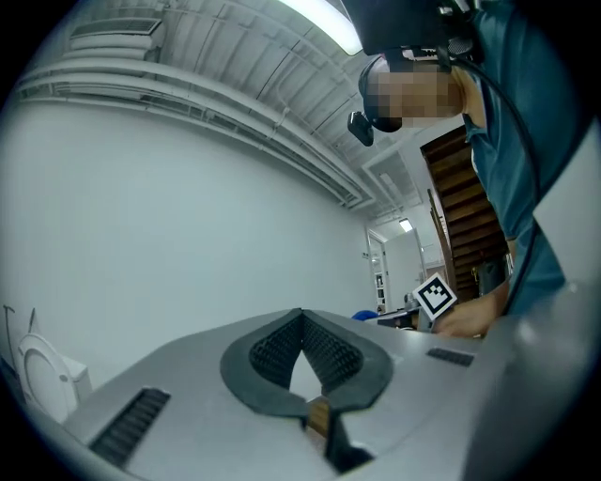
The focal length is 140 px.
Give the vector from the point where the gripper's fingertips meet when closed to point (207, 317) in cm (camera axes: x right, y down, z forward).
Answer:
(-59.9, 43.4, 63.1)

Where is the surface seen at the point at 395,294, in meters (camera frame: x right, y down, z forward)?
(1.972, 1.118, 2.502)

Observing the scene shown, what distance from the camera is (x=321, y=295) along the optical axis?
1390mm

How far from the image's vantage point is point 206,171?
97.2cm

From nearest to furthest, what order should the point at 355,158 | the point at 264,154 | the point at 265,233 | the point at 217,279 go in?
the point at 217,279 < the point at 265,233 < the point at 264,154 < the point at 355,158

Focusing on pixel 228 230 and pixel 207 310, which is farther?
pixel 228 230

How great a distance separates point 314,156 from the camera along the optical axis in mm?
1397

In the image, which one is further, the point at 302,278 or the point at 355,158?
the point at 355,158

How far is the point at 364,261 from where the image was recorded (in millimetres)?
2169

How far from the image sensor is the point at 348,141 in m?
1.489

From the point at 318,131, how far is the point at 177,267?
1.868m

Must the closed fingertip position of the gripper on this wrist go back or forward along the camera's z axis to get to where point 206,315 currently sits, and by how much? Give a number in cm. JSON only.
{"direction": "forward", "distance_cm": 63.2}

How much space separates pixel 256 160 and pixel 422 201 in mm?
2811

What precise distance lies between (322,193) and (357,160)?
0.685m

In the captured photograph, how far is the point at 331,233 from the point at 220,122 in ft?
5.711

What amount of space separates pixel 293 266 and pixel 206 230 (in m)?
0.773

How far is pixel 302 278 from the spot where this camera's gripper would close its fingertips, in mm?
1229

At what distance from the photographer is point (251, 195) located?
119.3 cm

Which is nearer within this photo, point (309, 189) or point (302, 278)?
point (302, 278)

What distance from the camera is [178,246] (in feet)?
2.451

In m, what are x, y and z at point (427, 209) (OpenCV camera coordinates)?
(2.629, -0.651, 2.309)

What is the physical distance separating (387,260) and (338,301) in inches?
81.48

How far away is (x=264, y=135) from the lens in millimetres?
1240

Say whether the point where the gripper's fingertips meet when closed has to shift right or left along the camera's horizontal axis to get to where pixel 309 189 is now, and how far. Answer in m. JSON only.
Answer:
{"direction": "right", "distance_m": 0.110}

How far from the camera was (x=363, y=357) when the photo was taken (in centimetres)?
5.8

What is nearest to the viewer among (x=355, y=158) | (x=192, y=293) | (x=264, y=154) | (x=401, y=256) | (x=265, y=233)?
(x=192, y=293)

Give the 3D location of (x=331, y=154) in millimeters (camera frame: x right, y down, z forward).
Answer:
(333, -906, 1339)
